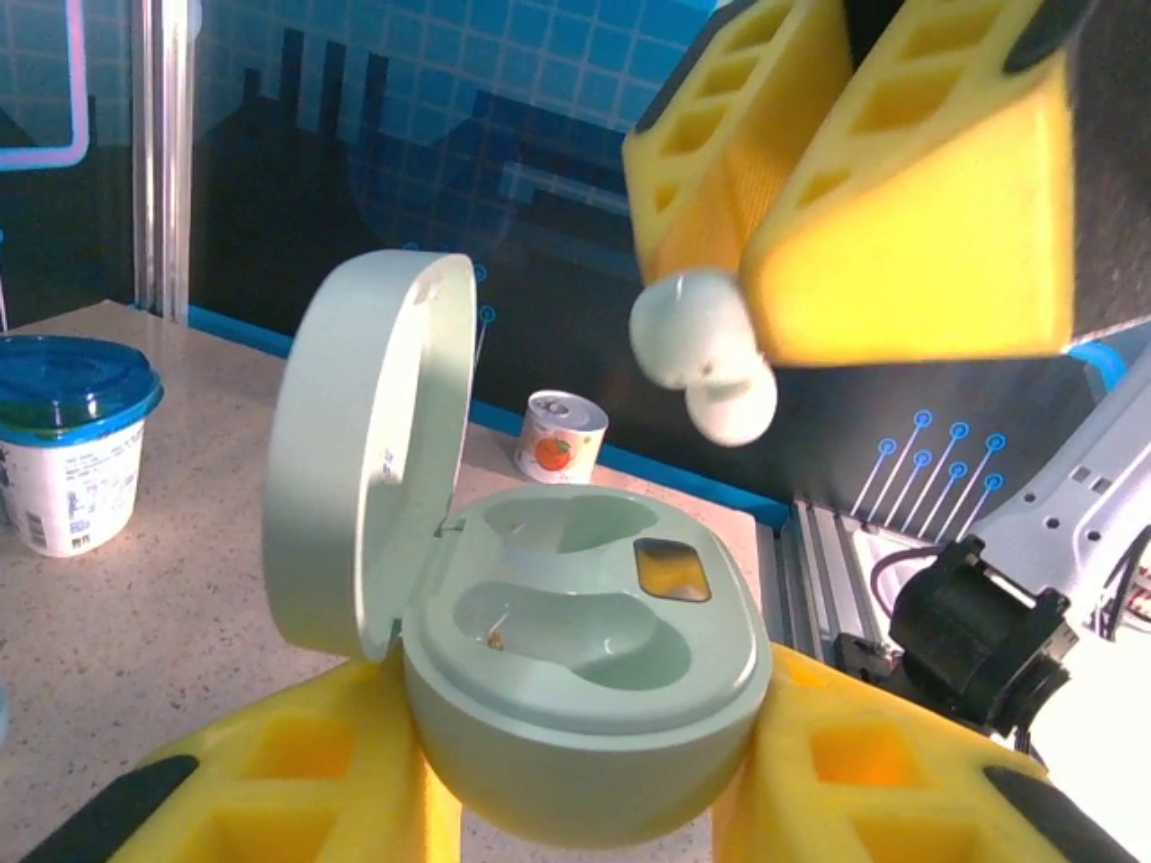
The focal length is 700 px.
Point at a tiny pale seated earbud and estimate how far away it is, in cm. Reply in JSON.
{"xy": [693, 337], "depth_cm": 8.0}
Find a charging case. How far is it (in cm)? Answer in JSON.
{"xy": [578, 624], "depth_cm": 7.8}
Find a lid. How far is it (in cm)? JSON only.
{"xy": [69, 391], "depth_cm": 38.6}
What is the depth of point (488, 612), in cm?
7.9
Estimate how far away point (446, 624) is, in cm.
7.3
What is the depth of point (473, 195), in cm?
67.7
